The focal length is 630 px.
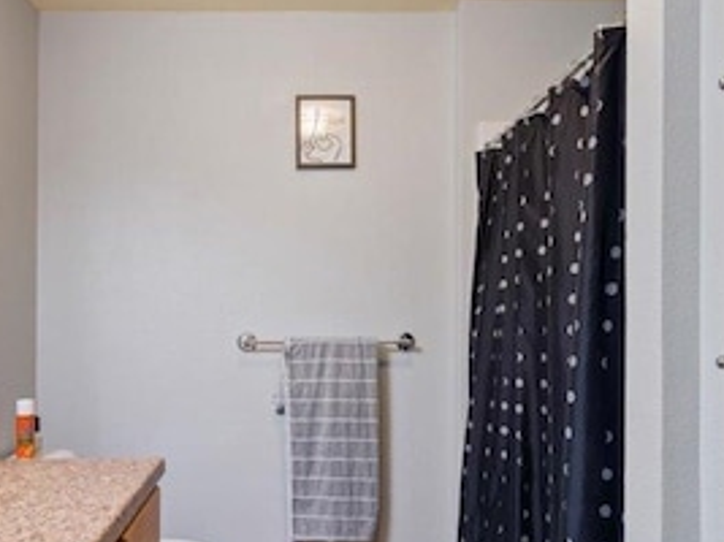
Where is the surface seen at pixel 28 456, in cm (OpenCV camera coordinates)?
(-79, 44, 136)

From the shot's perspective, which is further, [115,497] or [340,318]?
[340,318]

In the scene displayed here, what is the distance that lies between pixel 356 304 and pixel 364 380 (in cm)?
29

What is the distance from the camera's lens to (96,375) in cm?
220

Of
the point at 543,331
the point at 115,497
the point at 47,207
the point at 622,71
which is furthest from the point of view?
the point at 47,207

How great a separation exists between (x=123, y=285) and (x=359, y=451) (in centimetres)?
105

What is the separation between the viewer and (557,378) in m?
1.48

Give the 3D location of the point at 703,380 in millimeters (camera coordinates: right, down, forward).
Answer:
(515, 180, 1047)

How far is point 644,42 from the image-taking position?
1.16m

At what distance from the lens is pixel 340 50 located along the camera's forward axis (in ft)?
7.94

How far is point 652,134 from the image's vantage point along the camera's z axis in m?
1.12

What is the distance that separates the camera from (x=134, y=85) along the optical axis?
7.59 ft

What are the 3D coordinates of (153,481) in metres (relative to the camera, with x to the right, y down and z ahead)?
(-0.42, 0.42, 1.18)

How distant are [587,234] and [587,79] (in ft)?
1.05

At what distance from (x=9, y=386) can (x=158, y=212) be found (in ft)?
2.62

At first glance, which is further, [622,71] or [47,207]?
[47,207]

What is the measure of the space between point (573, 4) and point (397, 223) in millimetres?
973

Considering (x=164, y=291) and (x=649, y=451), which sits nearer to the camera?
(x=649, y=451)

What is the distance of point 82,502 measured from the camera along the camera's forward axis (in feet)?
3.15

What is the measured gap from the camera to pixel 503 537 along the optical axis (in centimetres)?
181

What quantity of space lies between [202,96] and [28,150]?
2.13 ft

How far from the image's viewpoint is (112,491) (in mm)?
1030

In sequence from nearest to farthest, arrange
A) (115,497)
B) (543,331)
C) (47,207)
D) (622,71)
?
(115,497) → (622,71) → (543,331) → (47,207)
